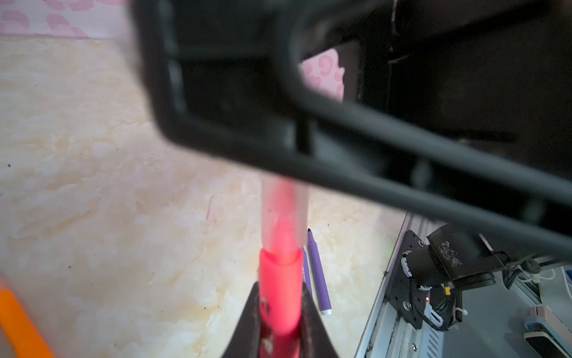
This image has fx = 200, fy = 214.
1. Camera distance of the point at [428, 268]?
The point at [428, 268] sits 35.5 cm from the camera.
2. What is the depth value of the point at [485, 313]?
The camera sees the point at [485, 313] at a depth of 43.1 cm.
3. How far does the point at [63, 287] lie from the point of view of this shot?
From where the picture was taken, the point at [63, 287] is about 20.1 cm away.
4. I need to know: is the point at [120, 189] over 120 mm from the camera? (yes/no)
Yes
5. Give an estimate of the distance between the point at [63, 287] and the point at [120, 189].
The distance of the point at [63, 287] from the point at [120, 189] is about 11.4 cm.
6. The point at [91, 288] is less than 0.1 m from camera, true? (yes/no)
No
